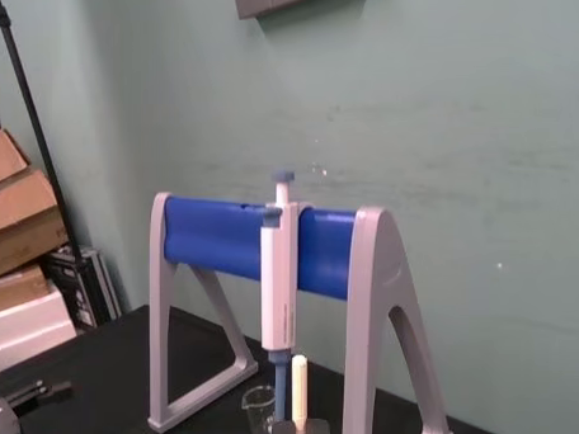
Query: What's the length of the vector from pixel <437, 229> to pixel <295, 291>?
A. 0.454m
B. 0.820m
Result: A
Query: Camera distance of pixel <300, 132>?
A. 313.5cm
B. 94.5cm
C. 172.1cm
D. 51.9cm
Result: B
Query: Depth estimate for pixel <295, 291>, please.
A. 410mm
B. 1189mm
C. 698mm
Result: A
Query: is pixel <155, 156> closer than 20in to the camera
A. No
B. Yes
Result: A
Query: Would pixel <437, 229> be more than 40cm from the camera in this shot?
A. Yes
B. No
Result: A
